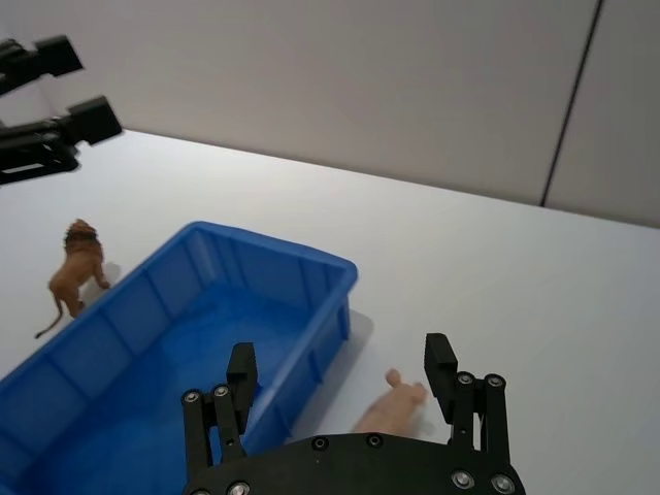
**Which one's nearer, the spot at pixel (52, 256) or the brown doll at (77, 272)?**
The brown doll at (77, 272)

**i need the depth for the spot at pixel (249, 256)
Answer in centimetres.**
About 37.3 cm

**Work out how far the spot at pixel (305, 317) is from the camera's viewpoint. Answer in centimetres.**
About 37.6 cm

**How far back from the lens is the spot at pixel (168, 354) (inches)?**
About 14.0 in

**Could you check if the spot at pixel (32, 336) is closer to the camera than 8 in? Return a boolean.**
False

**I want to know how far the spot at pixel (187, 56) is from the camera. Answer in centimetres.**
About 60.9 cm

